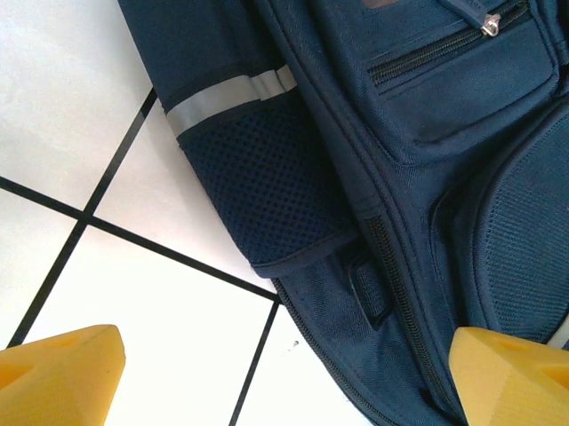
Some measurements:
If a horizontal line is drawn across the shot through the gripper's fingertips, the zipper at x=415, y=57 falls above it.
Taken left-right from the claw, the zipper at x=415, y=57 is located 0.06 m to the right.
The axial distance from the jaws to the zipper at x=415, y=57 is 0.10 m.
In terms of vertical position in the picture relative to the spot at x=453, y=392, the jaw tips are further up.
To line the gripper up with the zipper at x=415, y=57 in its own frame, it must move 0.07 m up.
